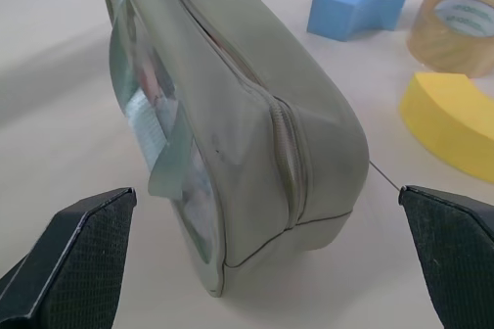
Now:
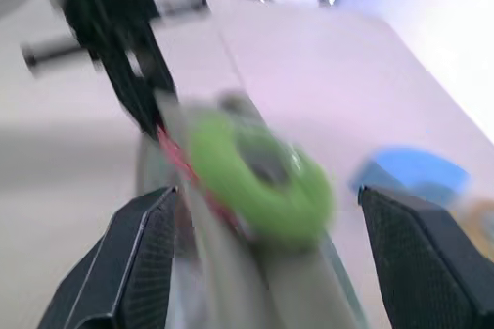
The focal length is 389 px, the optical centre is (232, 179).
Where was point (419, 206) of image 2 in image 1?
on the gripper
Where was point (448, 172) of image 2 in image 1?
out of view
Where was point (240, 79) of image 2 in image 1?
out of view
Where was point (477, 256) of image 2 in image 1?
on the gripper
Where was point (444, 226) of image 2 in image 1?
on the gripper
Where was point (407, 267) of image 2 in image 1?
on the gripper
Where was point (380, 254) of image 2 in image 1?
on the gripper
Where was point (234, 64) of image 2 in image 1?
out of view
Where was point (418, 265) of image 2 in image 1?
on the gripper
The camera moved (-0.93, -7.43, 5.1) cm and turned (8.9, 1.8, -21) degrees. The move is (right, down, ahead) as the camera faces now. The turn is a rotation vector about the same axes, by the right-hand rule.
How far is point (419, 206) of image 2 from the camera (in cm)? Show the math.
Match in image 1: it moves with the camera, so can't triangulate
Depth by eye ~ 8.1 cm
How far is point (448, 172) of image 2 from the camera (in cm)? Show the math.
Match in image 1: out of view, so can't triangulate
Depth by eye ~ 43.3 cm
